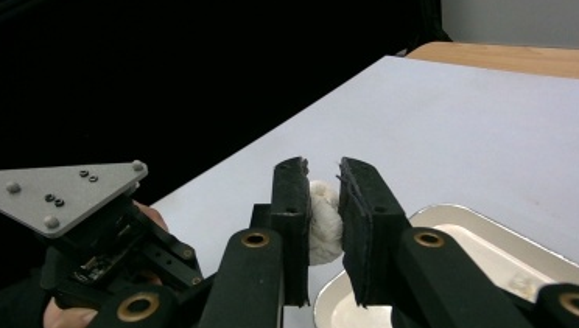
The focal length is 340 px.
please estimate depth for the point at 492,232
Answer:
It's about 24.3 centimeters away.
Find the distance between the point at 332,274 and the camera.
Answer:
I'd estimate 29.1 centimeters.
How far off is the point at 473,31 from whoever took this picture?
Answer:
I'd estimate 107.5 centimeters.
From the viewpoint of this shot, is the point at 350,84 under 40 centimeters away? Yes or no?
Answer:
No
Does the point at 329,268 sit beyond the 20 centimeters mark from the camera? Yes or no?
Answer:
Yes
